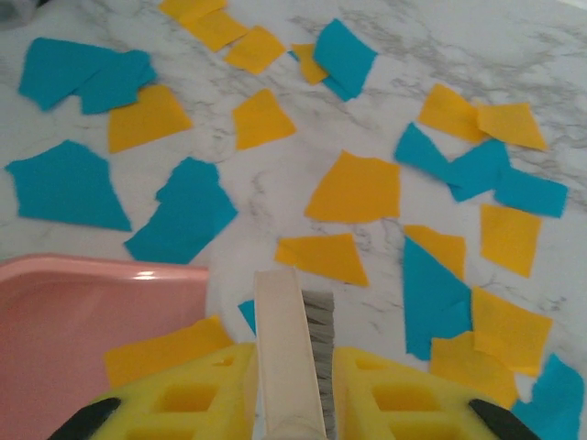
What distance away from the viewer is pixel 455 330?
0.246 metres

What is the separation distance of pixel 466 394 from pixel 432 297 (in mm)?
202

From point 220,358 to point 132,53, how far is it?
1.043 ft

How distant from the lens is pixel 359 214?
275mm

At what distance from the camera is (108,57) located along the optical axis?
1.014 feet

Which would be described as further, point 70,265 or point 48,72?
point 48,72

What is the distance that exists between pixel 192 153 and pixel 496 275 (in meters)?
0.249

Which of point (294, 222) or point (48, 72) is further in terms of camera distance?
point (48, 72)

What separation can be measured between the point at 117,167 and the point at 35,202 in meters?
0.060

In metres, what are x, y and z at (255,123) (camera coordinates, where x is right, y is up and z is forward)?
(-0.031, 0.082, 0.298)

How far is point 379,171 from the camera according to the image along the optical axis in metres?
0.291

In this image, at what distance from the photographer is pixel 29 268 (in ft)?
0.727

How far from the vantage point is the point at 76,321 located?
0.744 feet

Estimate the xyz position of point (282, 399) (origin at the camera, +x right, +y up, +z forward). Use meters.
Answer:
(-0.002, -0.039, 0.079)

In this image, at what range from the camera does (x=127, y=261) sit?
24.0 cm

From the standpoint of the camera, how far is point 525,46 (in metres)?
0.364

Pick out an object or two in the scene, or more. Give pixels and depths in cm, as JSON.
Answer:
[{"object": "brush", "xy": [286, 339], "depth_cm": 8.9}, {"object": "paper scraps", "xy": [353, 188], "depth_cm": 28.3}]

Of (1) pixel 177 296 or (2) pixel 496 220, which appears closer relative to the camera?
(1) pixel 177 296
